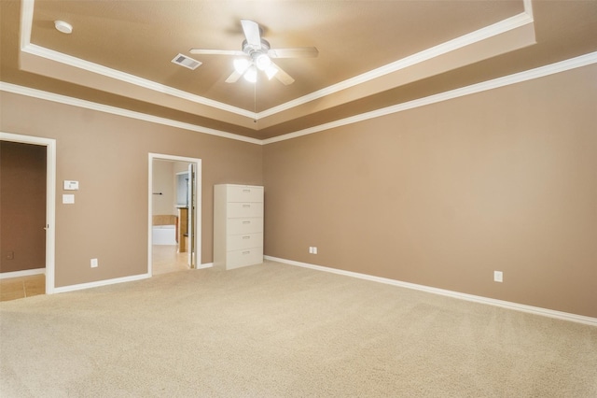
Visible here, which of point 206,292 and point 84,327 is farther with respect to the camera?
point 206,292

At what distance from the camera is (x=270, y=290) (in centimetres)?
373

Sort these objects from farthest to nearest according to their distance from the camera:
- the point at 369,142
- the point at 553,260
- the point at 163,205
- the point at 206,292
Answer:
the point at 163,205 > the point at 369,142 > the point at 206,292 > the point at 553,260

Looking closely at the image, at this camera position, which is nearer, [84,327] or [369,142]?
[84,327]

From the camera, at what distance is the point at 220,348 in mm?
2199

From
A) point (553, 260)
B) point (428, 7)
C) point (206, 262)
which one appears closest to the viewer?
point (428, 7)

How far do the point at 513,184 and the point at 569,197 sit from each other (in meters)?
0.46

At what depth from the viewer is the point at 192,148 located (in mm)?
4891

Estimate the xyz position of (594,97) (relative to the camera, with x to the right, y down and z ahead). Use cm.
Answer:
(278, -95, 263)

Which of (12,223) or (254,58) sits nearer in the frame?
(254,58)

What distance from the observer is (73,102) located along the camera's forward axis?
12.1 feet

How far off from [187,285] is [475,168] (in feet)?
13.1

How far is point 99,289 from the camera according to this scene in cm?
373

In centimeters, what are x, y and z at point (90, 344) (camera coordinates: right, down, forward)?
(-167, 116, 225)

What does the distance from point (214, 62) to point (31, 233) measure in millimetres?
4339

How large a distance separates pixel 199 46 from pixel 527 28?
310 centimetres

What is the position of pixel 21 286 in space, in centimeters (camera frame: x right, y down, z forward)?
(-391, 123, 397)

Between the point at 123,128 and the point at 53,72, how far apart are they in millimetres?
1111

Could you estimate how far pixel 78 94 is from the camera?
355 centimetres

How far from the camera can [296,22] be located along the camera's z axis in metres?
2.57

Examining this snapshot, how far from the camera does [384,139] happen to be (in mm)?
4090

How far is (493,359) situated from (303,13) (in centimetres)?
314

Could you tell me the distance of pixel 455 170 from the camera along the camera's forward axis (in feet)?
11.3
